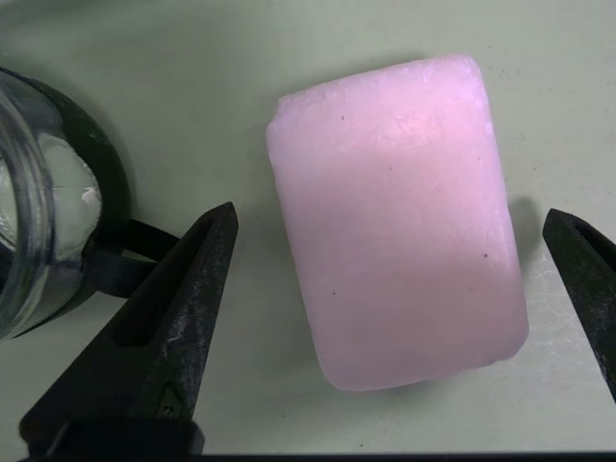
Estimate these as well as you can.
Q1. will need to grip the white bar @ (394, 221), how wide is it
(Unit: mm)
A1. Something like 58 mm.

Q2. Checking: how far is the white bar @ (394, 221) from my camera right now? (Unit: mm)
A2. I'd estimate 107 mm.

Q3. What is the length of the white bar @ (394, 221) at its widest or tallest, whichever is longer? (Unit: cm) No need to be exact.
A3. around 8 cm

